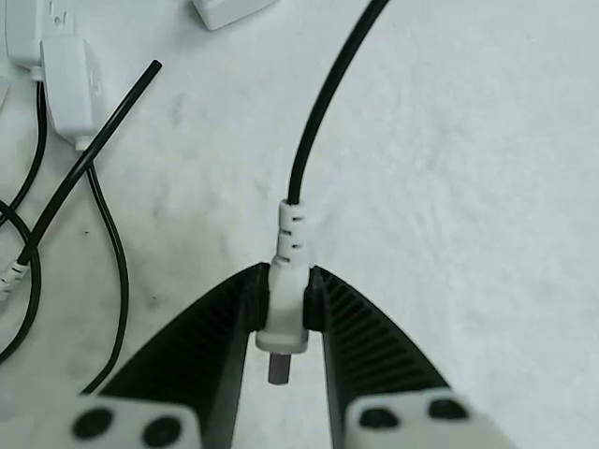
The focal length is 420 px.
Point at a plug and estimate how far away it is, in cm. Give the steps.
Position in the image: (69, 63)
Edges: (66, 35), (82, 150)
Apparent size = √((82 - 66)² + (150 - 35)²) = 116 px
True size ≈ 5.7 cm
Depth = focal length · true size / apparent size = 420 · 5.7 / 116 = 20.6 cm
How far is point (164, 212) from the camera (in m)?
0.221
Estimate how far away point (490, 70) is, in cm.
22.7
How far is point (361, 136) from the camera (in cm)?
22.4
